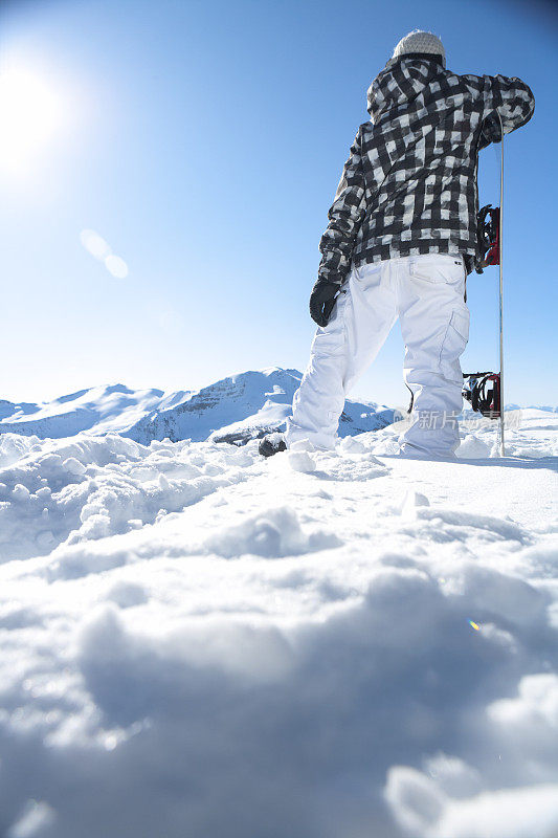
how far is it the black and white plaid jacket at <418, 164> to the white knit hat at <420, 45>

0.51 meters

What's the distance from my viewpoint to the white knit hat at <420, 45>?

1.94 meters

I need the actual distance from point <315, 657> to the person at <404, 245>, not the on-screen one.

1.70 meters

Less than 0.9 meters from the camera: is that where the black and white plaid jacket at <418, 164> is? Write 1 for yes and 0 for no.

0

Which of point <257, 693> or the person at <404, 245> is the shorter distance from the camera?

Point <257, 693>

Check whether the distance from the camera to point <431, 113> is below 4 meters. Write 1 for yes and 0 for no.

1

